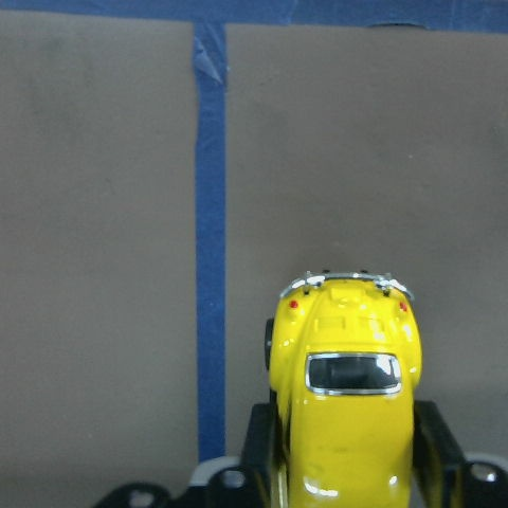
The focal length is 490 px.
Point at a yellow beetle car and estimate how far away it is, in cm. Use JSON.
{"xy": [343, 355], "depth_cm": 13.7}
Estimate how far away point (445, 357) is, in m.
0.183
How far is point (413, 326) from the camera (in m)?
0.146
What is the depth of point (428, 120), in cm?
16.4
